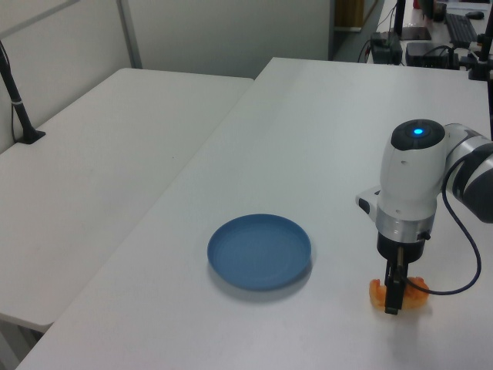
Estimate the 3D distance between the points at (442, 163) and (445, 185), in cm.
6.3
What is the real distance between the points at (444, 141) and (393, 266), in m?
0.24
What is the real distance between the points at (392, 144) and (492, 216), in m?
0.17
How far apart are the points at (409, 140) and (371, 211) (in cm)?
16.1
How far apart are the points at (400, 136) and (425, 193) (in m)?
0.09
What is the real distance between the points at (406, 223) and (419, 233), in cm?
3.2
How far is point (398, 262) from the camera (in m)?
0.76
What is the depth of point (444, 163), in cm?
65.5
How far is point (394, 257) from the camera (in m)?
0.76
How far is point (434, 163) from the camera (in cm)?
63.9
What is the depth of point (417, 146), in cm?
63.4
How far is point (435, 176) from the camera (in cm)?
65.2
